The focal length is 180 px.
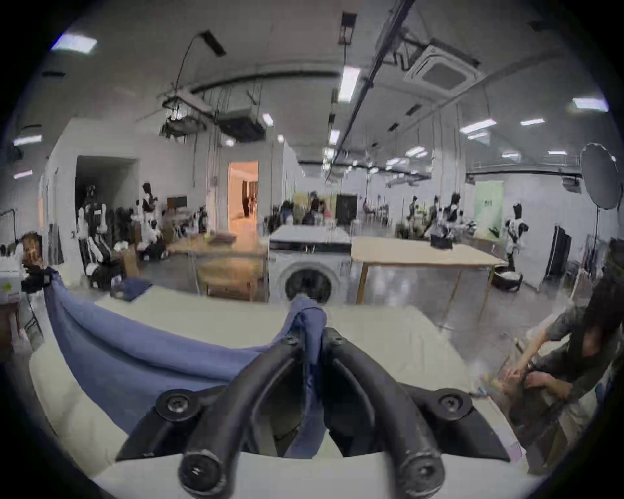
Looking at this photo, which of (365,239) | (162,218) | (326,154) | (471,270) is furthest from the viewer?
(326,154)

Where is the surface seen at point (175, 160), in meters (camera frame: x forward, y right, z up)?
(4.191, -4.139, 2.721)

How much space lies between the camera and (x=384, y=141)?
6.886 meters

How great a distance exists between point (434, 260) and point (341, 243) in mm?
799

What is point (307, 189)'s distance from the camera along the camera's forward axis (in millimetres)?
7397

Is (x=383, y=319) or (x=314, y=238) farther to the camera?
(x=314, y=238)

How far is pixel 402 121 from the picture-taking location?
634.6 cm

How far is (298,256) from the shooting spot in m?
1.262

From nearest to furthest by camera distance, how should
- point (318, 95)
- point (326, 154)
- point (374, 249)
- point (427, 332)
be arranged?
point (427, 332) < point (374, 249) < point (318, 95) < point (326, 154)

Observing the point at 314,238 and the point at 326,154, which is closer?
the point at 314,238

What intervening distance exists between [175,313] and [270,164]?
5.857 metres

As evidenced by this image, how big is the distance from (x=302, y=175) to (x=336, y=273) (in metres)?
6.812

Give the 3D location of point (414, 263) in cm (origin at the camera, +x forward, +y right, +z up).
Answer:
(121.0, 74.9, -10.4)

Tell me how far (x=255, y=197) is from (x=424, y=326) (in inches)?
242.27

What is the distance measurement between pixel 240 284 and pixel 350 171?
23.405 feet

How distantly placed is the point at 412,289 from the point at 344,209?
5680mm

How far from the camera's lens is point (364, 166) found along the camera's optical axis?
23.767 feet

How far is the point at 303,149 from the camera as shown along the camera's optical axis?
7.012 metres

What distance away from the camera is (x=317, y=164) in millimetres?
7193

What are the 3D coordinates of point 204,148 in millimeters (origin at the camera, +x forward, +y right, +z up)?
(4742, -3470, 3257)

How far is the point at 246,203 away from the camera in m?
6.007

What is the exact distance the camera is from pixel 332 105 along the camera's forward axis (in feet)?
19.302

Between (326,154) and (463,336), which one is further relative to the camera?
(326,154)
